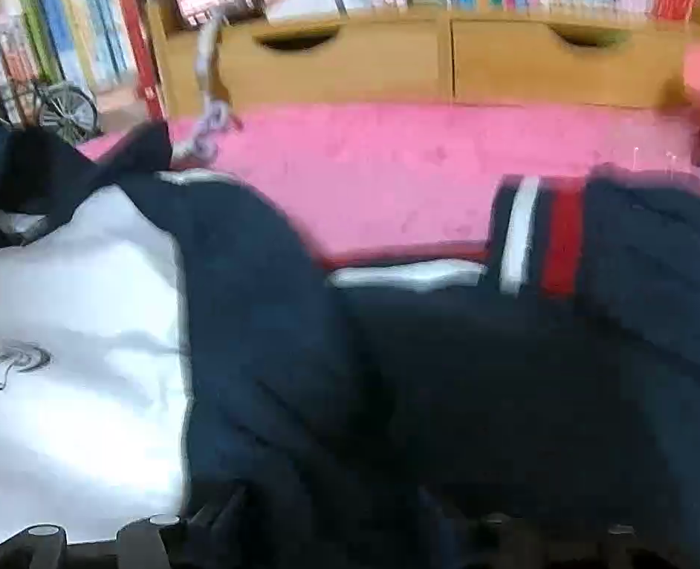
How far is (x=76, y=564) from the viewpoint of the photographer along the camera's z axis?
0.248 feet

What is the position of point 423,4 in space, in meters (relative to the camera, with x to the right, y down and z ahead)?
(0.060, -0.228, 0.412)

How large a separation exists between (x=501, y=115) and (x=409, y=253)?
8.11 inches

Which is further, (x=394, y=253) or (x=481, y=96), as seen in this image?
(x=481, y=96)

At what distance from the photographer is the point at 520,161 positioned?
38.4cm

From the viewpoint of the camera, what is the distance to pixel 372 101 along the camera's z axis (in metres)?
0.445

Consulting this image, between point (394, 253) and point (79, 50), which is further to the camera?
point (79, 50)

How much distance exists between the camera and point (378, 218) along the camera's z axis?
1.082 ft

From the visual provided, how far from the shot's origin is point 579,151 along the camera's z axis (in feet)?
1.302

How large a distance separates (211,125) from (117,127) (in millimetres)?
115

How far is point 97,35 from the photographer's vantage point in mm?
467

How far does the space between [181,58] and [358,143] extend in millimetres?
177

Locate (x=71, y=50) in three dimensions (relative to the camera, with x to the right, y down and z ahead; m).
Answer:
(-0.272, -0.245, 0.481)

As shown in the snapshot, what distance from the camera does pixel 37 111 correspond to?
0.502m

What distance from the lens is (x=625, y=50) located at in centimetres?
39.6

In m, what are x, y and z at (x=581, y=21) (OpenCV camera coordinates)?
(0.191, -0.226, 0.407)

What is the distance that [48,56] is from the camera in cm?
48.3

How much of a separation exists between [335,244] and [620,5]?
34.3 cm

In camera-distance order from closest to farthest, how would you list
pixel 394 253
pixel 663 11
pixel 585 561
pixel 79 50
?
pixel 585 561, pixel 394 253, pixel 663 11, pixel 79 50

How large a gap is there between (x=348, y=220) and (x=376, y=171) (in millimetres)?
64

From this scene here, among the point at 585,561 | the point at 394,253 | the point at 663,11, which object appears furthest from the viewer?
the point at 663,11

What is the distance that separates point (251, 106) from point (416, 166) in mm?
160
